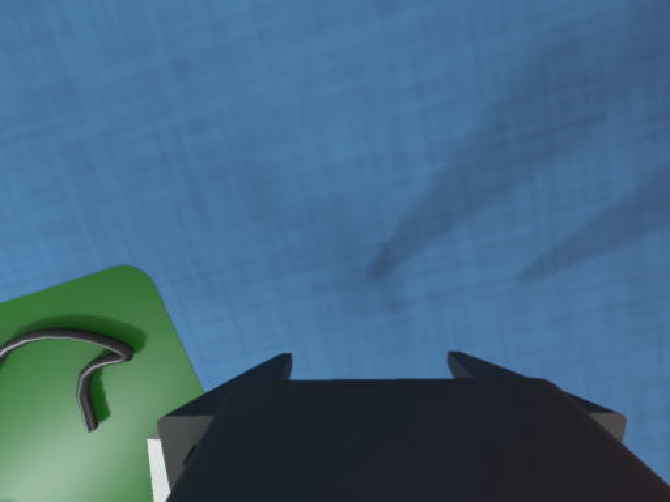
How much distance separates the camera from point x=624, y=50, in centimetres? About 10.4 cm.
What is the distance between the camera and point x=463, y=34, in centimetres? Point x=463, y=34 sits about 10.6 cm away.
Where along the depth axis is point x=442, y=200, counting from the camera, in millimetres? About 119 mm.
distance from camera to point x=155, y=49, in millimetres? That's 113 mm.
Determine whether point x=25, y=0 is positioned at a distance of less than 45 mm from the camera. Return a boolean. False
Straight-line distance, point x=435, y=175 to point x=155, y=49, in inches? Straight line: 5.0 in.
